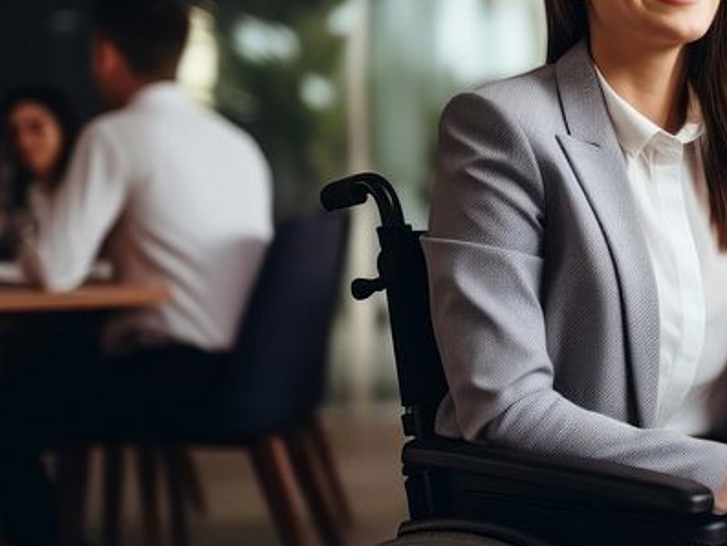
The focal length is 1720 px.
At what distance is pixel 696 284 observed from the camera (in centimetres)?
169

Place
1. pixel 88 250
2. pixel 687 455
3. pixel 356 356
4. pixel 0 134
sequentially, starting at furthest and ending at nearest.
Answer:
pixel 356 356 > pixel 0 134 > pixel 88 250 > pixel 687 455

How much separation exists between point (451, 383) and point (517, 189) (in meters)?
0.19

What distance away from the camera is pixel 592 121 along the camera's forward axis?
168 cm

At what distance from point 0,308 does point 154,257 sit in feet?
2.17

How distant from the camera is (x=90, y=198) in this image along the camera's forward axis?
3.53 metres

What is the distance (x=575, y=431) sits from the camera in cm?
153

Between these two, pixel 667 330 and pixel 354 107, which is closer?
pixel 667 330

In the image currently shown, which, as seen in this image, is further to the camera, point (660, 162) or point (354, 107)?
point (354, 107)

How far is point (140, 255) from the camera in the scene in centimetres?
368

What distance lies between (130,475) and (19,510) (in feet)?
6.98

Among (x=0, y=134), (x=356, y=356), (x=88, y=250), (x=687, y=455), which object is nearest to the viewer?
(x=687, y=455)

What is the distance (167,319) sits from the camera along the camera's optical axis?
3.63m

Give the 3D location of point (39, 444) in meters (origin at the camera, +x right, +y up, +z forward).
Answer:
(-0.69, -0.37, 3.71)

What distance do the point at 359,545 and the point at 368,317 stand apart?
291 centimetres

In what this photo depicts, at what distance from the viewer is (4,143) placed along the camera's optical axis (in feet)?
15.1

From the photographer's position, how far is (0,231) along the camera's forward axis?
14.5ft

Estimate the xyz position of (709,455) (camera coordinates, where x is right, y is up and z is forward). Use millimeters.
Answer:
(305, -160, 1521)

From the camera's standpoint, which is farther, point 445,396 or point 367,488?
point 367,488

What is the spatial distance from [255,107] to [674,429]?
5494 millimetres

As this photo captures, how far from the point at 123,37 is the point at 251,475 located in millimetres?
2319

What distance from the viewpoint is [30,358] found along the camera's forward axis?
161 inches

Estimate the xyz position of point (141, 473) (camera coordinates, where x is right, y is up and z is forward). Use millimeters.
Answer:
(-544, -492, 4262)
